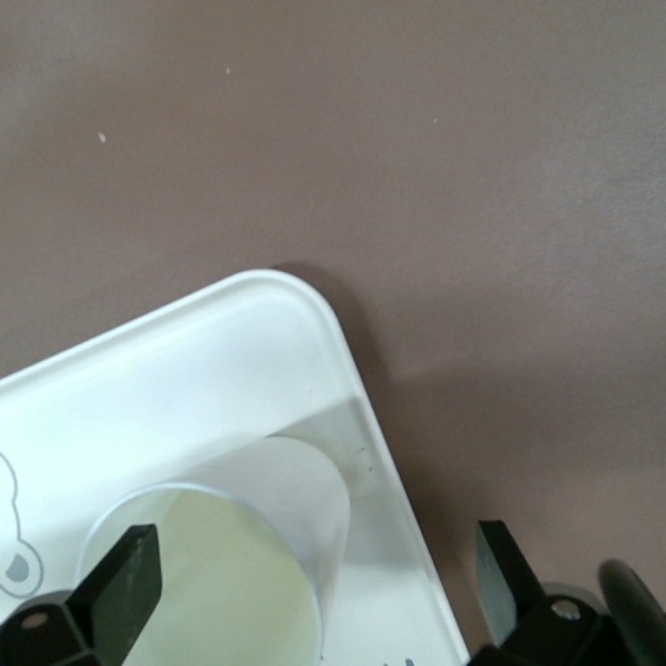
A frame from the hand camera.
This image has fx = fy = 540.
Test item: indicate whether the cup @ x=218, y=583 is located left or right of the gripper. left
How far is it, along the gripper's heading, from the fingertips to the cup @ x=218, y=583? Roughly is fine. 2 centimetres
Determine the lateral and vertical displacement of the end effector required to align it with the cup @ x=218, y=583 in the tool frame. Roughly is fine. left by 4 centimetres and down by 3 centimetres
